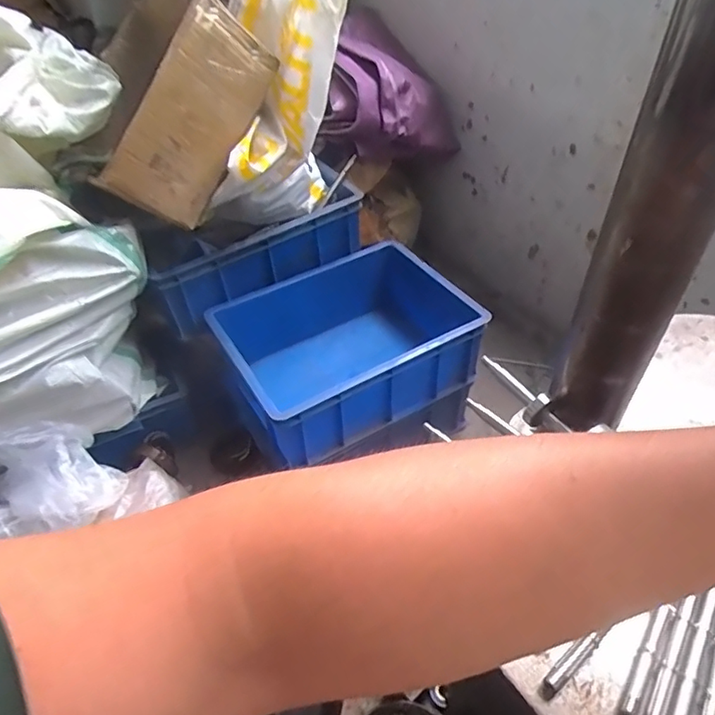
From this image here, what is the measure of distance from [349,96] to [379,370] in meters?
0.529

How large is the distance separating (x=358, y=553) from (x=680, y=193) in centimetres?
27.8

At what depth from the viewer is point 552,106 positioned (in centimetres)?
103.4

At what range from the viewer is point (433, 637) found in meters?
0.198

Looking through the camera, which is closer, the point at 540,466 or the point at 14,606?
the point at 14,606

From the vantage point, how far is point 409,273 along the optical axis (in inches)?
41.80

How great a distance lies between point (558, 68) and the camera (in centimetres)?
100.1

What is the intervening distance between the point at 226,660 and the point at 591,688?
32.0 centimetres

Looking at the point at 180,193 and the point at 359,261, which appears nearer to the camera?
the point at 180,193

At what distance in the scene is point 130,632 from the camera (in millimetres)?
181

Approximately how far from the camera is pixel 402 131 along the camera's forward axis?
110.2 centimetres

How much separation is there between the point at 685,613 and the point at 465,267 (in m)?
1.123

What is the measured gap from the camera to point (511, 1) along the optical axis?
1056 millimetres

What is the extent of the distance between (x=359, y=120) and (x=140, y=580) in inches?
38.29

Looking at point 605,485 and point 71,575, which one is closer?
point 71,575

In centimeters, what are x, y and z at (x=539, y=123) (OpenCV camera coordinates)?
(34.8, -44.8, 106.7)

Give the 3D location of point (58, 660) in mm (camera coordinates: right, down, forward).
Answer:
(-94, 95, 174)

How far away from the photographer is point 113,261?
2.660 feet

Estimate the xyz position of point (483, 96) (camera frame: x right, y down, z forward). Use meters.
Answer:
(0.262, -0.544, 1.161)

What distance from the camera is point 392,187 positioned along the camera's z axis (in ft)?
4.390

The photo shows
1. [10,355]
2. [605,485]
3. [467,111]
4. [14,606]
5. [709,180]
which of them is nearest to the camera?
[14,606]

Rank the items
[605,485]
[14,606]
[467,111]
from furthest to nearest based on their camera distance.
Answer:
1. [467,111]
2. [605,485]
3. [14,606]

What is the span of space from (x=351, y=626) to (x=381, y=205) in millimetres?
1170
